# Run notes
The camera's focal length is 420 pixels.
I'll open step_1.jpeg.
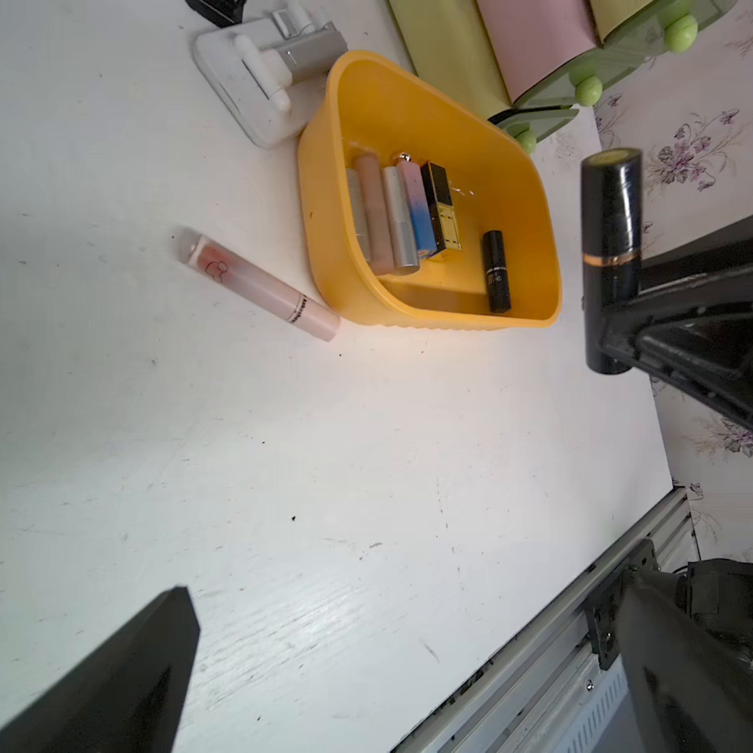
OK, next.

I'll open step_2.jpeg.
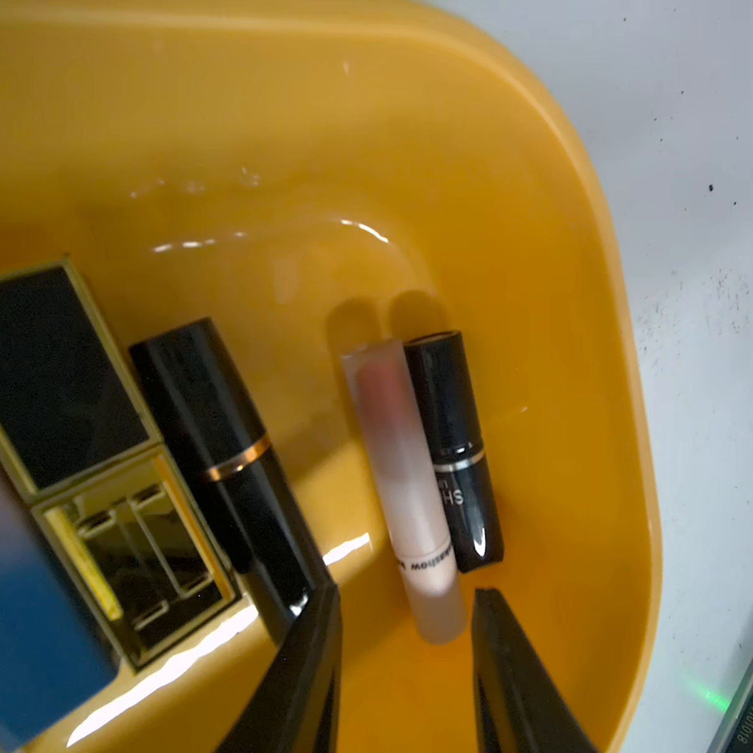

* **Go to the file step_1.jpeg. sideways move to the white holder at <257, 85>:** left: 0.101 metres
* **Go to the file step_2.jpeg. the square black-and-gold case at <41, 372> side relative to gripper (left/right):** left
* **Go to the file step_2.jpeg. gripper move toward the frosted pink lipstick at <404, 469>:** left: 0.005 metres / up: 0.006 metres / forward: 0.039 metres
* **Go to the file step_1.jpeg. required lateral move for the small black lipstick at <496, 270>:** right
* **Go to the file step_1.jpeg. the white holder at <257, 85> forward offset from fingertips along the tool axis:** 0.246 metres
